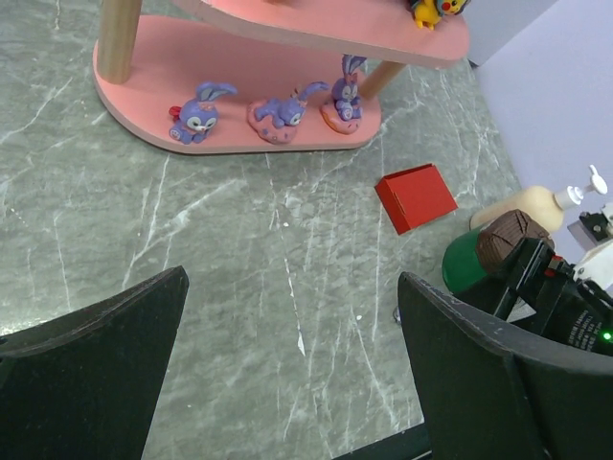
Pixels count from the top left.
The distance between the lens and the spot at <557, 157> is 77.3 cm.
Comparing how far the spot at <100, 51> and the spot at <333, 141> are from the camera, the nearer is the spot at <100, 51>.
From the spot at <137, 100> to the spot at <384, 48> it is 25.0 cm.
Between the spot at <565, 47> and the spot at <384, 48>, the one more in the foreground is the spot at <384, 48>.
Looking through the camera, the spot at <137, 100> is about 38.2 cm away.
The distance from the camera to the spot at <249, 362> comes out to 36.9 cm.
